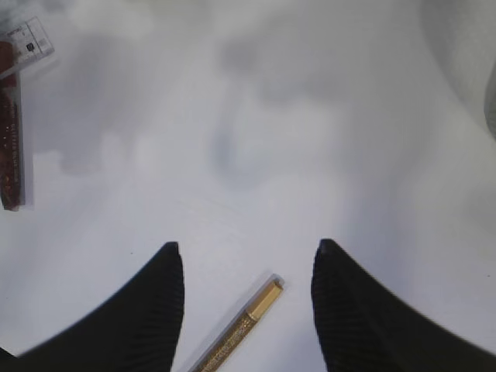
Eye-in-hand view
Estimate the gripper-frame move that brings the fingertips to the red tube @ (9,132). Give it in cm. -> In the gripper frame, the offset from the fingertips to the red tube @ (9,132) is 18.1 centimetres to the left, 2.3 centimetres down and 19.1 centimetres forward.
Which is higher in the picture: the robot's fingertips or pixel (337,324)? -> In the picture, the robot's fingertips appear higher than pixel (337,324).
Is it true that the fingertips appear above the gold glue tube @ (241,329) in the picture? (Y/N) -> Y.
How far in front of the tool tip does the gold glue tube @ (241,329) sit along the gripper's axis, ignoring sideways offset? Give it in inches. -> To be level with the gold glue tube @ (241,329), the gripper must still advance 4.9 inches.
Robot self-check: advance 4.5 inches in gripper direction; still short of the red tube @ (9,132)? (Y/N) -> Y
